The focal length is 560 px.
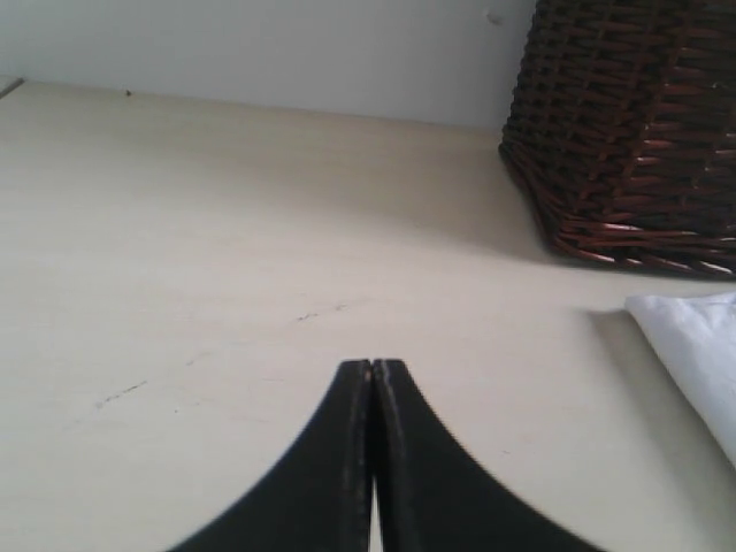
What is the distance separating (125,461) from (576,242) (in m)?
0.345

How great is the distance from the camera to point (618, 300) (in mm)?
426

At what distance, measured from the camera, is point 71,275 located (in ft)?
1.277

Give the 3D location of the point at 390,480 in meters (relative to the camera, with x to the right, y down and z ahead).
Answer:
(0.003, 0.031, 0.078)

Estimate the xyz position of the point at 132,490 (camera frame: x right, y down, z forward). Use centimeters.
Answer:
(-10.9, 11.3, 26.8)

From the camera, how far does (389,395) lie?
98mm

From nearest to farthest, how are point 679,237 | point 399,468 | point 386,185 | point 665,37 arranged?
point 399,468 → point 665,37 → point 679,237 → point 386,185

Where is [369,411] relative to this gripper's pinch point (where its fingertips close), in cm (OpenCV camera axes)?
(-0.1, -0.5, -2.6)

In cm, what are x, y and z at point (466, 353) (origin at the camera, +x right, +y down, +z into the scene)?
(6.4, 6.6, 36.3)

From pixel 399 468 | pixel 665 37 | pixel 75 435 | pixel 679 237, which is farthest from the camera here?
pixel 679 237

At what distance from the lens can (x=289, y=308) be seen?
0.384 m

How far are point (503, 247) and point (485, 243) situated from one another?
1.5 centimetres

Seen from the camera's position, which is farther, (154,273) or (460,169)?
(460,169)

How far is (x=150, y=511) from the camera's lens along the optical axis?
0.856 ft

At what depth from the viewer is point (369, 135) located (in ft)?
2.083

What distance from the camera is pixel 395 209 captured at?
1.662 feet

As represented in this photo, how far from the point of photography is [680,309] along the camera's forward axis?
0.374 m

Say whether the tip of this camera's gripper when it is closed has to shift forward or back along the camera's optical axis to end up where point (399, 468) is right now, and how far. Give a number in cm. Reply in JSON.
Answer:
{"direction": "back", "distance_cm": 4.3}

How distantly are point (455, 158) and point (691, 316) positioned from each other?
0.985ft

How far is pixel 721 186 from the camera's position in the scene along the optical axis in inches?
16.16

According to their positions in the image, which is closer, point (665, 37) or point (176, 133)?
point (665, 37)

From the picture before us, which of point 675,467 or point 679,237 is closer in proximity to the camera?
point 675,467

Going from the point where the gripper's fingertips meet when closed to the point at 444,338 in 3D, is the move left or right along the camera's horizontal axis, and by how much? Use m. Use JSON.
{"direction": "right", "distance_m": 0.050}

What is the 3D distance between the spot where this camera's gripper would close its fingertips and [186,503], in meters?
0.189

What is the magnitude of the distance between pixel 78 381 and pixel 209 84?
1.420 ft

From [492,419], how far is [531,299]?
0.123m

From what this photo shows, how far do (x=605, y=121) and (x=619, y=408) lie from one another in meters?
0.200
